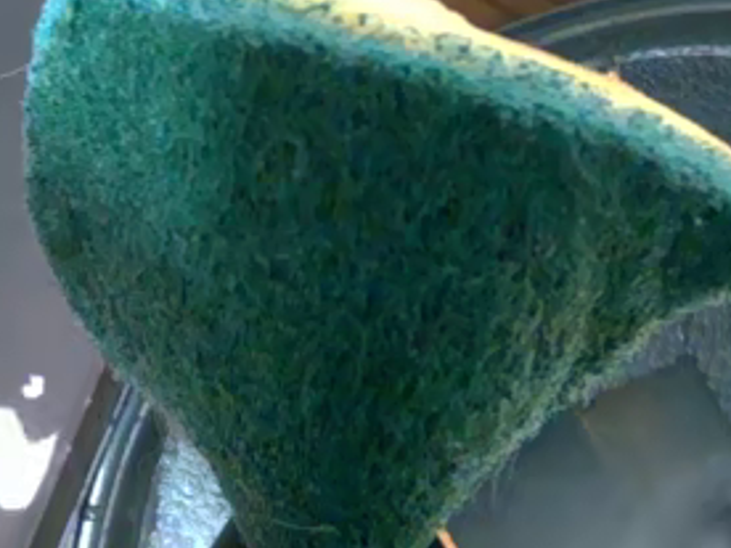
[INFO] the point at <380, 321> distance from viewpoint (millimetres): 70
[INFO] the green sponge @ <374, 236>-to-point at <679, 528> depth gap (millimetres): 200
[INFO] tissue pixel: not visible
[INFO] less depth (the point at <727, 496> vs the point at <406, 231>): point at <406, 231>
